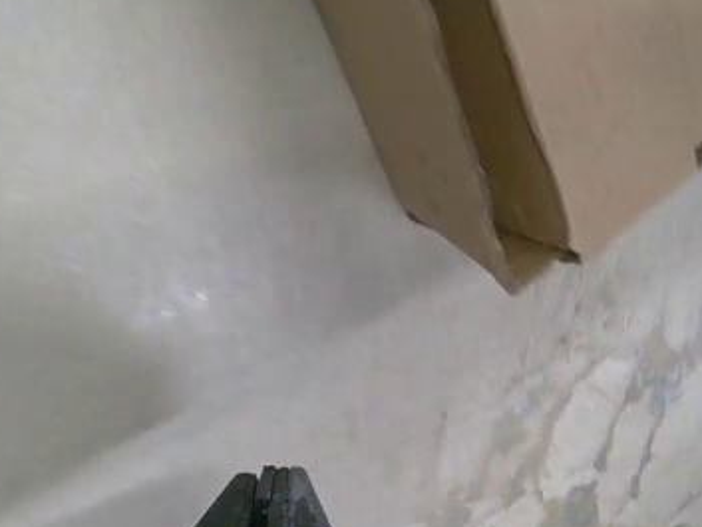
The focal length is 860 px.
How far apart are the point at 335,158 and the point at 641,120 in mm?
59

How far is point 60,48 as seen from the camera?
14.2cm

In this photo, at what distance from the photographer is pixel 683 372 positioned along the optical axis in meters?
0.254

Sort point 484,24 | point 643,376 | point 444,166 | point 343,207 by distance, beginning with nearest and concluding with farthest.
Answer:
point 484,24 < point 444,166 < point 343,207 < point 643,376

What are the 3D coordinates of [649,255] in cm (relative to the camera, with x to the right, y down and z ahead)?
(8.0, -0.2, 23.3)

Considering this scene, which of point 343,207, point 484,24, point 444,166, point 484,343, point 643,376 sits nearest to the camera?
point 484,24

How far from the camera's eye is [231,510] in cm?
11.6

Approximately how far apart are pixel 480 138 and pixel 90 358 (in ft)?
0.261

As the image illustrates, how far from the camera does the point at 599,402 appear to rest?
23.7 cm

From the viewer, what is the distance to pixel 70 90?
14.4cm

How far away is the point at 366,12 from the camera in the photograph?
0.485 ft

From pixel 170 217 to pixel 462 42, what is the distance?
62 millimetres

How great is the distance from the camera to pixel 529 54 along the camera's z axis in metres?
0.129

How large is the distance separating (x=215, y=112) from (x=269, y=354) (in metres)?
0.050

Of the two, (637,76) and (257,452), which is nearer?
(637,76)

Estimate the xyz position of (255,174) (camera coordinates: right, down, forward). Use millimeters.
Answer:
(-18, -17, 165)

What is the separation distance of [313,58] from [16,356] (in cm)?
7.8

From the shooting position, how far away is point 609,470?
24.6 cm

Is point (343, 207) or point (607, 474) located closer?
point (343, 207)

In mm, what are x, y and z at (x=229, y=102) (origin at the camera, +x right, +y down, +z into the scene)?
(-23, -29, 160)

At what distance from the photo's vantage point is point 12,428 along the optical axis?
15.0cm

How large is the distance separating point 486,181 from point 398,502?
0.094 metres
